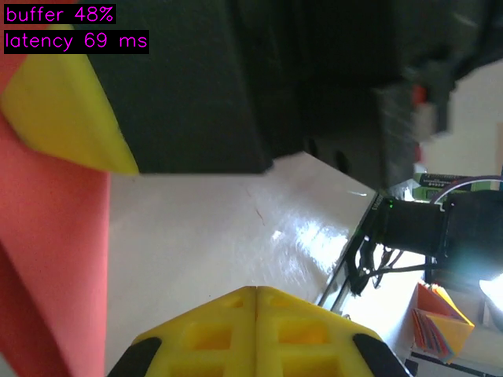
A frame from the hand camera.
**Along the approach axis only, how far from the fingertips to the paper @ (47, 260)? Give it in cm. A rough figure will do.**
1 cm

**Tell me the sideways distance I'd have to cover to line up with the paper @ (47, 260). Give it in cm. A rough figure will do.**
7 cm to the left

